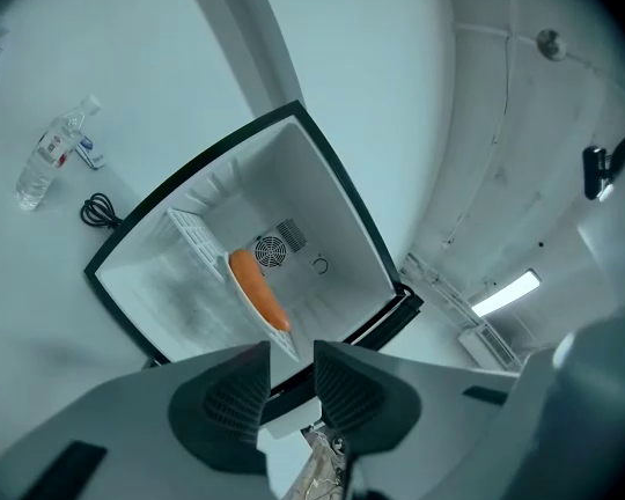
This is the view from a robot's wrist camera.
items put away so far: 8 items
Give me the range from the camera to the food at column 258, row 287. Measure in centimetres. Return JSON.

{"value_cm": 27.5}

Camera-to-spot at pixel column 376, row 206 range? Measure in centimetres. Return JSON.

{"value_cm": 132.9}

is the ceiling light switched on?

yes, it's glowing white

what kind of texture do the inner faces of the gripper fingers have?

they're covered in fine ridges.

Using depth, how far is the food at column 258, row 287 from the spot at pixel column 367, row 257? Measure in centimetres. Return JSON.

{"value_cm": 21.1}

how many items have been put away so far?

8 items have been put away so far.

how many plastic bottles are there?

one

